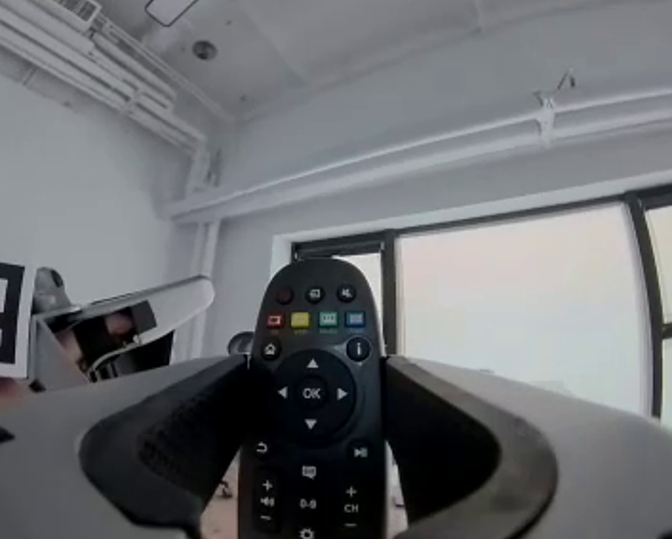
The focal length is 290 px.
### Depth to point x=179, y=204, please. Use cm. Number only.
227.5

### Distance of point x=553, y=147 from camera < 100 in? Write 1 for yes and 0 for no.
1

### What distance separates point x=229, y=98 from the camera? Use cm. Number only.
252.8

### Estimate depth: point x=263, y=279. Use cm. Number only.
231.9

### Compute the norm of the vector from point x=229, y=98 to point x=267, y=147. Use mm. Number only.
829

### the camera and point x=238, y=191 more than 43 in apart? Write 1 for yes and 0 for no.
1

